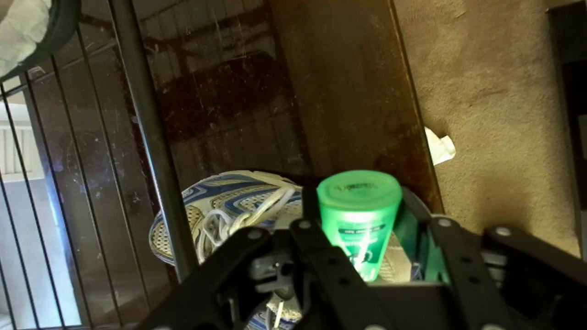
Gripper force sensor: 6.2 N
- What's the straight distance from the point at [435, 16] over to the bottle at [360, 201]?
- 41.8 in.
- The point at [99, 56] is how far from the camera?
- 16.6 in.
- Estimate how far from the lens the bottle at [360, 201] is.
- 5.9 in.
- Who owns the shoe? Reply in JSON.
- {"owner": null, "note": "can't tell from the photo"}
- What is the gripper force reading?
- The gripper force sensor reads 6.2 N.
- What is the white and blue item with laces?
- A sneaker
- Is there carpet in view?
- Yes, there is tan carpet on the right side.
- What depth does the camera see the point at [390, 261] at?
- 8.2 in.
